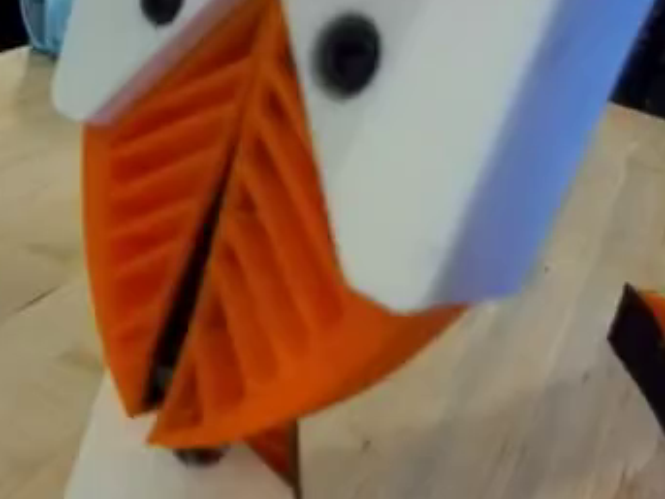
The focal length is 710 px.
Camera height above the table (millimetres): 283
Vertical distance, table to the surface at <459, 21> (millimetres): 263
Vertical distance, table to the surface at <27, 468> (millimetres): 0
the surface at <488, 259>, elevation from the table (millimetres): 239
